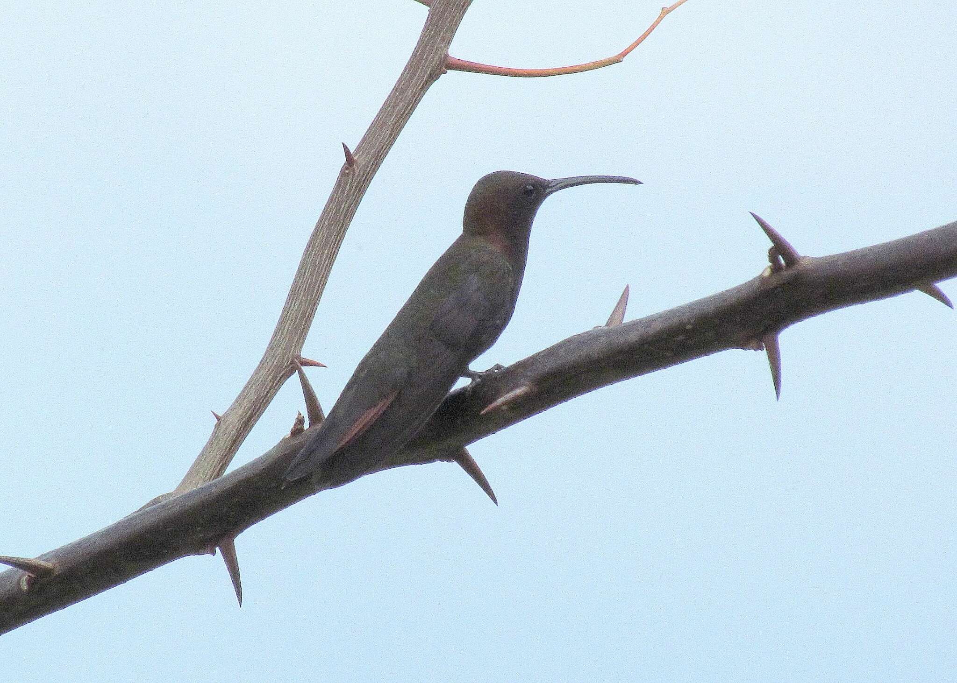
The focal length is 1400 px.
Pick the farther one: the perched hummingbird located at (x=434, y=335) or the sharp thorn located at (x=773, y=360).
the perched hummingbird
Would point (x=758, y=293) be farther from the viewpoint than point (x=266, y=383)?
no
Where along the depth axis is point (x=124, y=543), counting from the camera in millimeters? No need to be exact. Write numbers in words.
three hundred twenty-nine millimetres
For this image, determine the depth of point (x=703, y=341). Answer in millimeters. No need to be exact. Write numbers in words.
two hundred ninety-six millimetres
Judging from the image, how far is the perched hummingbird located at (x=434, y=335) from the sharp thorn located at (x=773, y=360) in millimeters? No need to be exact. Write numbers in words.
one hundred three millimetres
